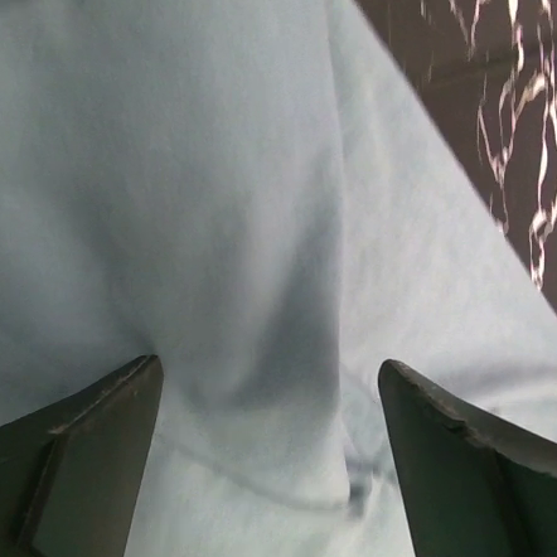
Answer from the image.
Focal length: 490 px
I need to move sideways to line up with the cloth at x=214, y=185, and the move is 1.7 cm to the left.
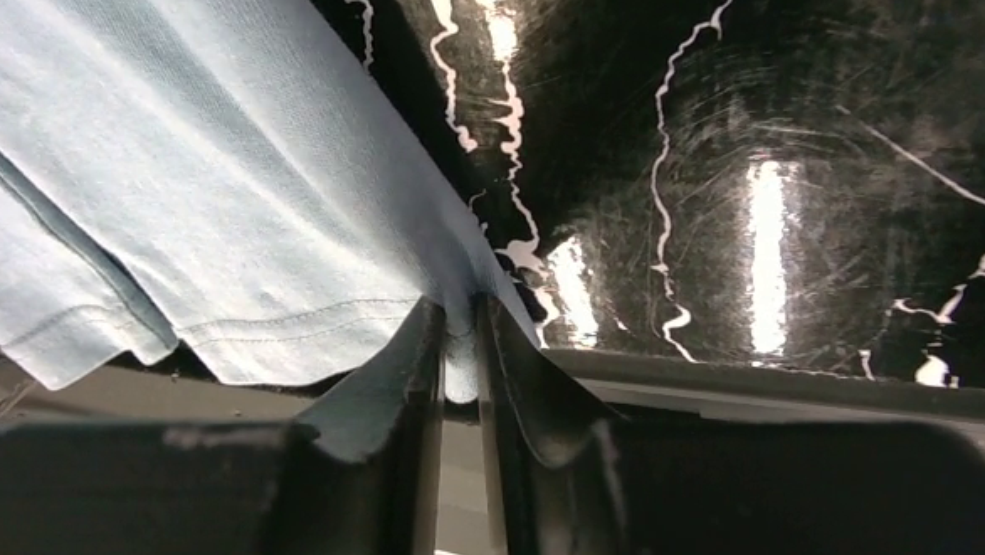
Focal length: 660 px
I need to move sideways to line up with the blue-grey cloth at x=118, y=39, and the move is 6.4 cm to the left.
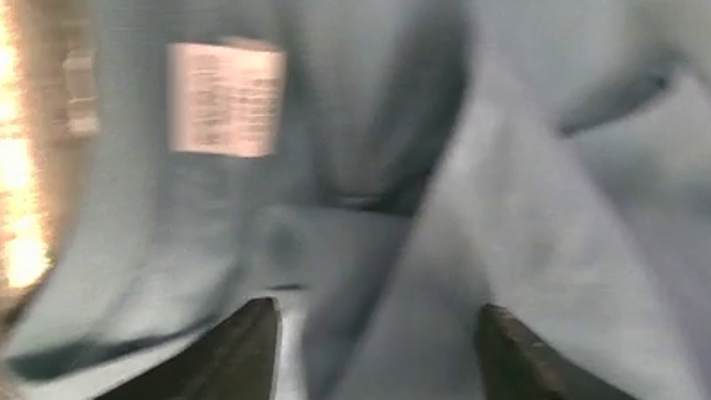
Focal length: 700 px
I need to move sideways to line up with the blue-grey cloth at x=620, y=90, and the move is 6.4 cm to the right.
